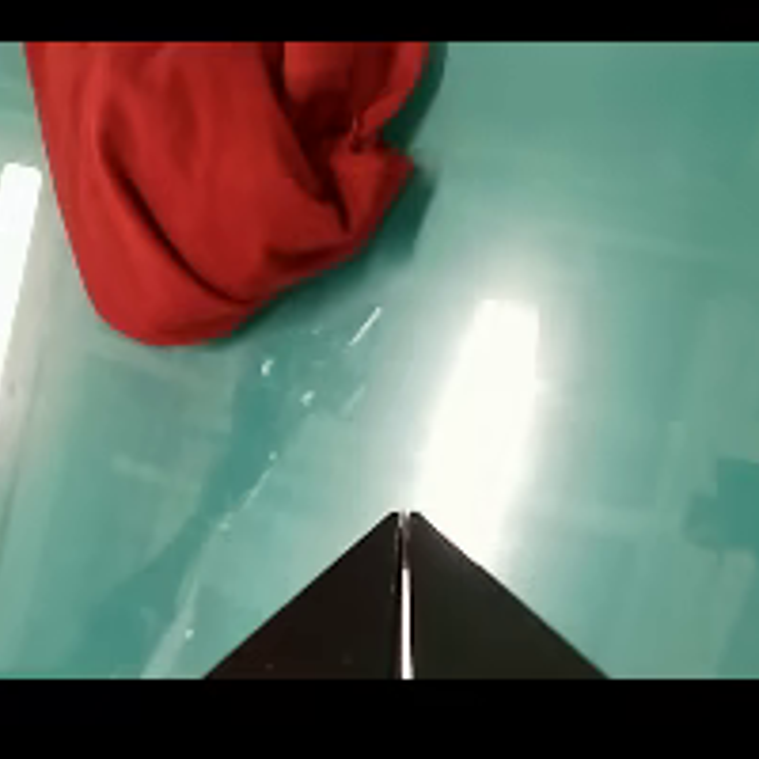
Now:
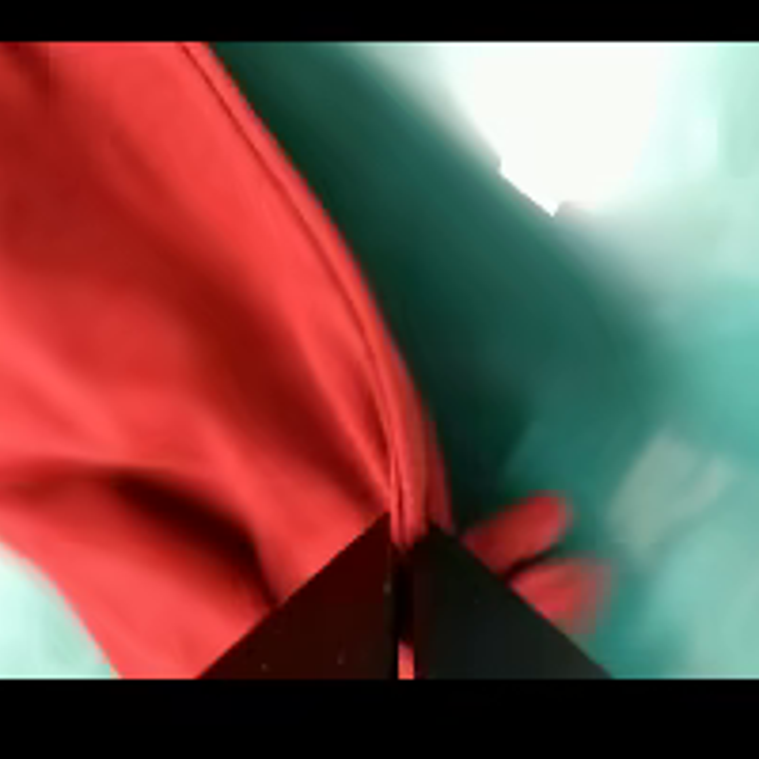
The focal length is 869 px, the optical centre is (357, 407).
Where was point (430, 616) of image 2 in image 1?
on the gripper
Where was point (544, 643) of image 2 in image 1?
on the gripper
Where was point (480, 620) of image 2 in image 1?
on the gripper
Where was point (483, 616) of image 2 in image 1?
on the gripper
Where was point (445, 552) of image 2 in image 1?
on the gripper
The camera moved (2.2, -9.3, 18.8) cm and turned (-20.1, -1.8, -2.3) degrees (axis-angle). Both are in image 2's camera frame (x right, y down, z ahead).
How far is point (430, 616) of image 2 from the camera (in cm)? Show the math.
Same point in image 1: it moves with the camera, so can't triangulate
Depth by eye ≈ 12.1 cm
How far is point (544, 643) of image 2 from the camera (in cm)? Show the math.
Same point in image 1: it moves with the camera, so can't triangulate
Depth by eye ≈ 11.1 cm
